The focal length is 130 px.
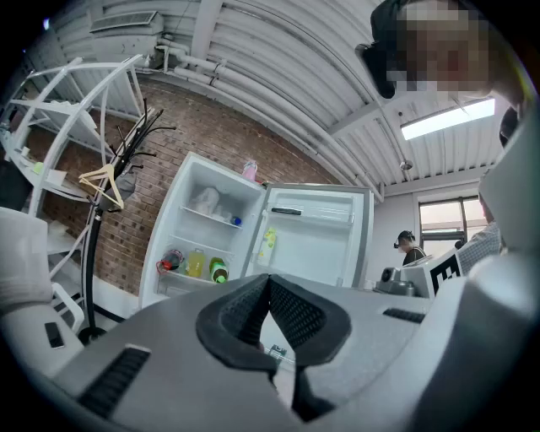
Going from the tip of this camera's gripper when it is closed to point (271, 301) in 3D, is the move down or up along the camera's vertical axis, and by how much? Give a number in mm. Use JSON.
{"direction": "down", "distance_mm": 22}

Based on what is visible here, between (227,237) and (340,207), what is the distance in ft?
2.882

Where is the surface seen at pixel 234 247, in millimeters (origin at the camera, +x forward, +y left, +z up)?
(874, 254, -232)

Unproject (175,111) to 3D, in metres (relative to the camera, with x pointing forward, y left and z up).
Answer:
(0.958, 1.025, 1.121)

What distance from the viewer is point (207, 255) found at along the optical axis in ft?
3.083

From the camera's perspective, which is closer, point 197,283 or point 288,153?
point 197,283

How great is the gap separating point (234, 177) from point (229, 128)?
1025mm

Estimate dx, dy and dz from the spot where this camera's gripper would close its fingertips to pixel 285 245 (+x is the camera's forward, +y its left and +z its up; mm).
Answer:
(412, -58, -76)

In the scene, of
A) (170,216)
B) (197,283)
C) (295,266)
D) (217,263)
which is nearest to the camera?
(295,266)

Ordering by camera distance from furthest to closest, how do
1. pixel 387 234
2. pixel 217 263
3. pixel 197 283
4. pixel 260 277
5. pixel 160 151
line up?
pixel 387 234 → pixel 160 151 → pixel 217 263 → pixel 197 283 → pixel 260 277

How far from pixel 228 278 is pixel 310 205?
0.678 m

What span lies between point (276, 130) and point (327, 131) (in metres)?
0.783

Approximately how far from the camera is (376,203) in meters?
2.414

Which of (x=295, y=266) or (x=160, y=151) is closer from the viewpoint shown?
(x=295, y=266)

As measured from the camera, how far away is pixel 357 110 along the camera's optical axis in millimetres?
1176

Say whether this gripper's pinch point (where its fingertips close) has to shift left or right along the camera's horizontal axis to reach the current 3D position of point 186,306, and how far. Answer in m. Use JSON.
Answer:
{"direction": "left", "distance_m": 0.056}

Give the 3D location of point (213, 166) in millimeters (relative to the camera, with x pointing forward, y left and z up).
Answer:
(612, 297, 254)

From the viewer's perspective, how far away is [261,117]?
4.604ft

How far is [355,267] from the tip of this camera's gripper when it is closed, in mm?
419

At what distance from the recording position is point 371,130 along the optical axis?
138.5 centimetres

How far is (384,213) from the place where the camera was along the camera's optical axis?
7.319ft

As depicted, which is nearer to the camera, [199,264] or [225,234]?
[199,264]

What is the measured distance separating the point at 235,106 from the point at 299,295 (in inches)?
75.55

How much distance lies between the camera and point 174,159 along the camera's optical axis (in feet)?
3.194

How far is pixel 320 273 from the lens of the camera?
0.425 m

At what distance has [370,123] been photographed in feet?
4.265

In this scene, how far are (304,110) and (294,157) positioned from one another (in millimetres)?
676
